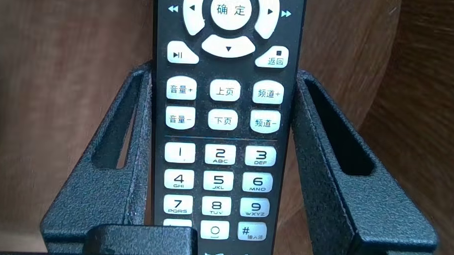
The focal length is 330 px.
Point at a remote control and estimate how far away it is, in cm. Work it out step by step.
Position in the image: (232, 15)
Edge pixels: (153, 77), (294, 79)
Span in pixels = sqrt((294 - 153)**2 + (79 - 77)**2) = 141 px
Actual span ~ 4.8 cm
Distance from the camera = focal length * actual span / span in pixels = 330 * 4.8 / 141 = 11.2 cm
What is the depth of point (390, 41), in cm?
17.8
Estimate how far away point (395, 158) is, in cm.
16.5
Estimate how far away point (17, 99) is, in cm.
17.6
